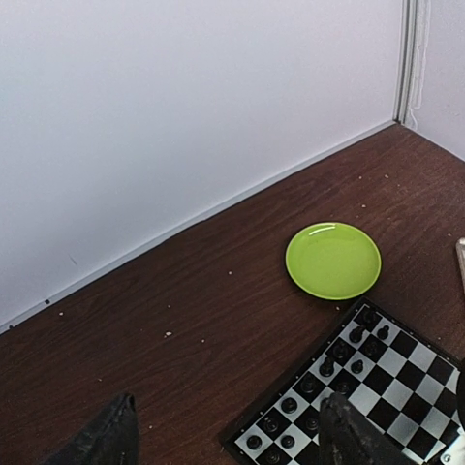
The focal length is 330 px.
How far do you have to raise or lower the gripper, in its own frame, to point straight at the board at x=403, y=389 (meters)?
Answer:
down 0.219 metres
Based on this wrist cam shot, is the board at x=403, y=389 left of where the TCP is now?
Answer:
no
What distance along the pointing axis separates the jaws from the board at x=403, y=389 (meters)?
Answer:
0.170 metres
